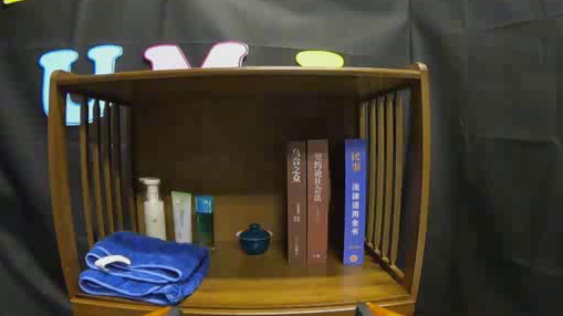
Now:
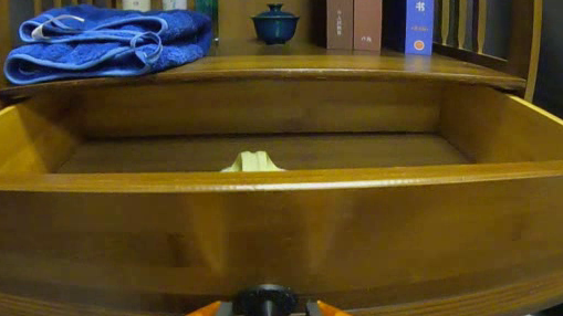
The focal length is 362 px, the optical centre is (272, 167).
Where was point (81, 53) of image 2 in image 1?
[131, 286]
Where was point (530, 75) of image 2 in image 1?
[413, 291]
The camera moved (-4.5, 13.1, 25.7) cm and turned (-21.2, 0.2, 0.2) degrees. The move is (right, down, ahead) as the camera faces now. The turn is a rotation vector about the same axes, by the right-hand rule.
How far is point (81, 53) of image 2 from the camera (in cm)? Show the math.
Match in image 1: (131, 286)
Lens distortion: too large to triangulate
Estimated depth ≈ 27.3 cm
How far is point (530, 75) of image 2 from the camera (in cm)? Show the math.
Match in image 1: (413, 291)
Lens distortion: too large to triangulate
Estimated depth ≈ 28.5 cm
